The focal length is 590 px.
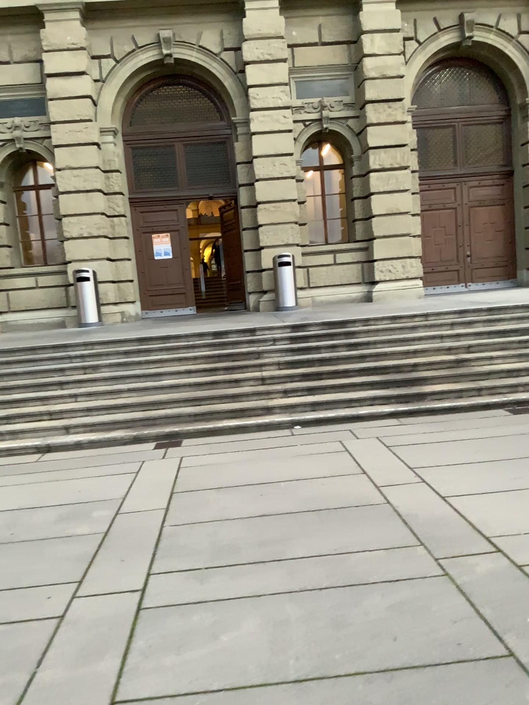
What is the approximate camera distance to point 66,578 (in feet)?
11.5

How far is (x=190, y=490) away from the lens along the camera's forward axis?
4887 millimetres

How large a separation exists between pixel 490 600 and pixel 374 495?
159cm

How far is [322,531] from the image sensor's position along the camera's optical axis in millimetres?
3902

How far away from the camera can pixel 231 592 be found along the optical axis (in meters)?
3.19

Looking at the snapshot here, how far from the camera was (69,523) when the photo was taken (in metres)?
4.36

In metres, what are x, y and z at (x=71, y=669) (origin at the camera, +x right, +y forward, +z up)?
(-0.86, 2.63, -1.46)

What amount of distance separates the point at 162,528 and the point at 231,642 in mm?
1526

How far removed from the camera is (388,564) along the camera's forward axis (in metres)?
3.37

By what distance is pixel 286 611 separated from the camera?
2.95 metres

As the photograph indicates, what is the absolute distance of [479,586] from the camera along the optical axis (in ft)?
10.0

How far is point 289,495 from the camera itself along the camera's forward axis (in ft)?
15.1

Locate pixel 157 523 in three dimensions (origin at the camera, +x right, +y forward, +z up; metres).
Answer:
(-0.77, 4.25, -1.30)

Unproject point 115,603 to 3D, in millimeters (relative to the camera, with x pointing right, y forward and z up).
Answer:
(-798, 3166, -1398)

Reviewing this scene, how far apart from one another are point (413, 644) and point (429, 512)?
61.3 inches
